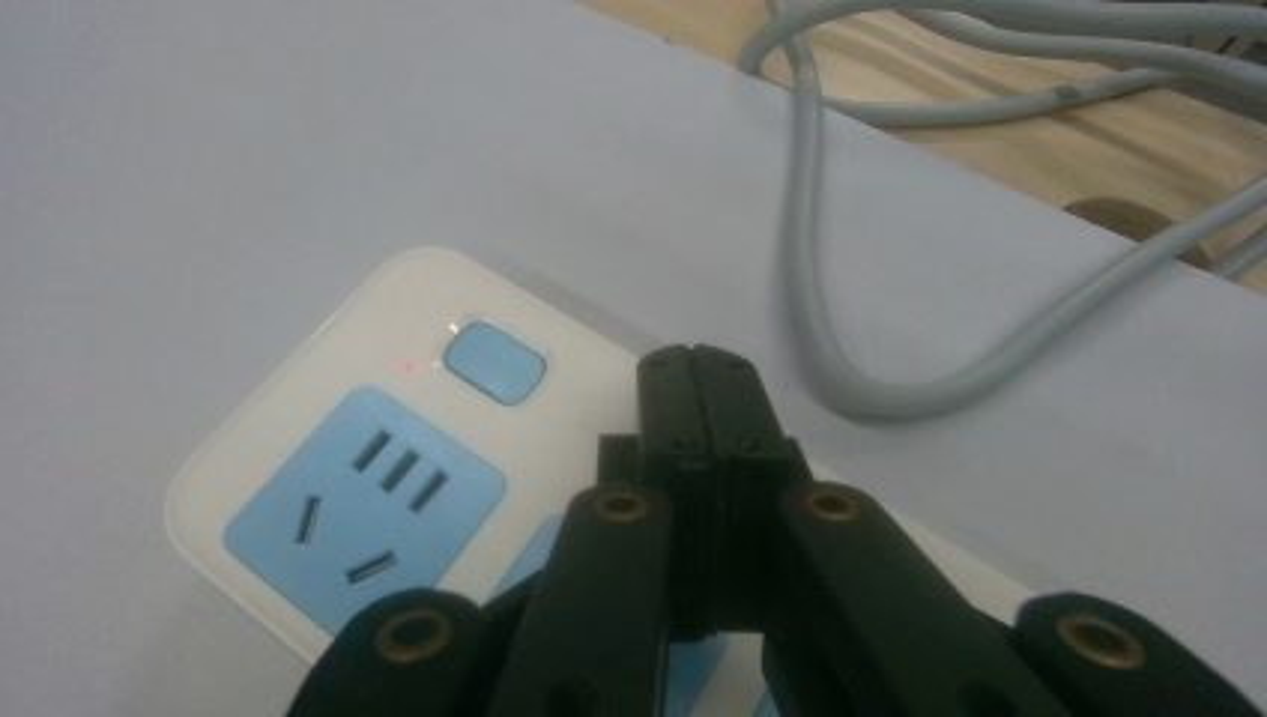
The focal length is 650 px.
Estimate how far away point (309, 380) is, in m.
0.12
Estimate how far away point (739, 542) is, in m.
0.08
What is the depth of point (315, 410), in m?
0.11
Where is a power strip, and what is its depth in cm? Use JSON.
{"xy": [261, 464], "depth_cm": 10.9}
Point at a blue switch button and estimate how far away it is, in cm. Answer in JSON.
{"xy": [494, 359], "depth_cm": 11.9}
